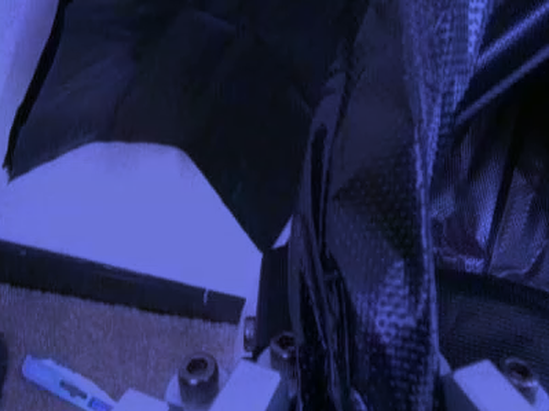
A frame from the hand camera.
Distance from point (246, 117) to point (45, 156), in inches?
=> 6.2
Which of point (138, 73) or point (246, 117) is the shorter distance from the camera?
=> point (138, 73)
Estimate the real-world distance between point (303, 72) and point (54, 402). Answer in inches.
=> 14.0
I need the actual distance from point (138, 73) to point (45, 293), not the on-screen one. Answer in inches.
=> 10.7
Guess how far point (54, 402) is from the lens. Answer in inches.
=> 18.0
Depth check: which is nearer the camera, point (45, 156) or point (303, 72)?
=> point (45, 156)
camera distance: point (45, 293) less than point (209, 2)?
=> nope
